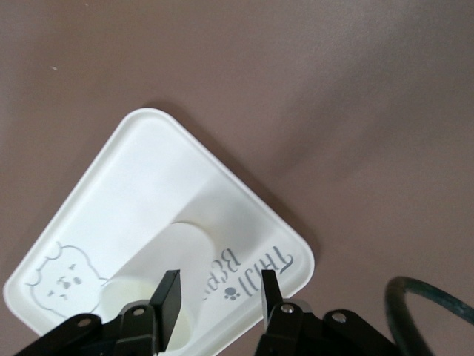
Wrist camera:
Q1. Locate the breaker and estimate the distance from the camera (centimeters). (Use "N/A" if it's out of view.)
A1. N/A

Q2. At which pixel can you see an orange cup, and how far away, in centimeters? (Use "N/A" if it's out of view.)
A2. N/A

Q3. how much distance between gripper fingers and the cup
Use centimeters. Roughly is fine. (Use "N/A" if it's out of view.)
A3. 9

